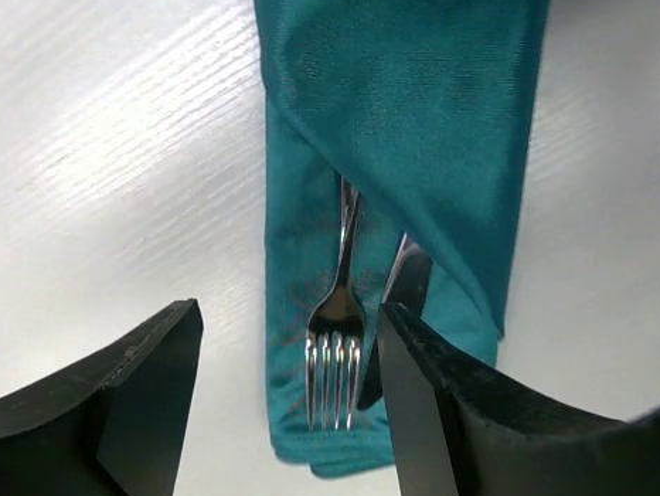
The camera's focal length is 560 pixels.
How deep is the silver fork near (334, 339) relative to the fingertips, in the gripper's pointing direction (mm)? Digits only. 31
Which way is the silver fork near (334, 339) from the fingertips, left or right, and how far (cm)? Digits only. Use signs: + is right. 1.6
